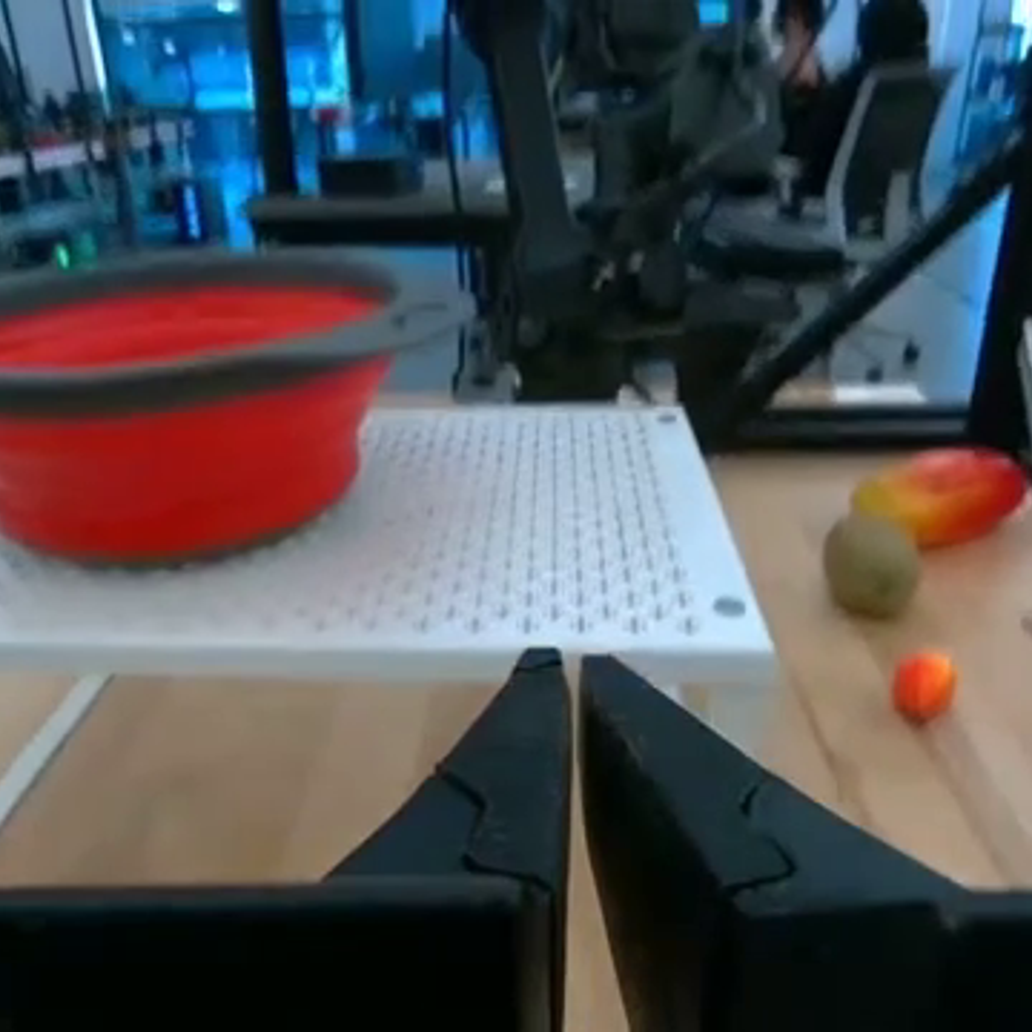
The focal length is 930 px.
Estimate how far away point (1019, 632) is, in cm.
50.7
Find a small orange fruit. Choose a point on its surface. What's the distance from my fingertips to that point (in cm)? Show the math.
Where the fingertips would meet: pixel (563, 689), depth ≈ 11.0 cm
Small orange fruit: pixel (924, 672), depth ≈ 44.0 cm
Forward = object depth − fingertip depth = 44.0 − 11.0 = 33.0 cm
Right of the fingertips ≈ 20.3 cm
Down from the fingertips ≈ 5.0 cm
Distance = √(forward² + right² + down²) = √(33.0² + 20.3² + 5.0²) = 39.1 cm
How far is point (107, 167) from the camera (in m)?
4.32
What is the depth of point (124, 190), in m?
4.37
